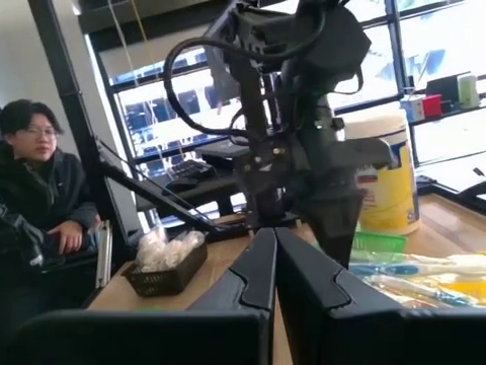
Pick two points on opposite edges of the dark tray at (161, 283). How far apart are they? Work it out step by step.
Real span ≈ 13.1 cm
Edges: (132, 286), (202, 265)
Apparent span = sqrt((202 - 132)^2 + (286 - 265)^2) = 73 px
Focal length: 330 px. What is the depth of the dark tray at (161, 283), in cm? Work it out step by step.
Distance from the camera = focal length * real span / apparent span = 330 * 13.1 / 73 = 59.2 cm
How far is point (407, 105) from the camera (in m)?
2.20
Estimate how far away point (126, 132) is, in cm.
344.9
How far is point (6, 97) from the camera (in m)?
2.78
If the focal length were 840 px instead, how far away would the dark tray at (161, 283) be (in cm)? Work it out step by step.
Distance from the camera = focal length * real span / apparent span = 840 * 13.1 / 73 = 150.7 cm
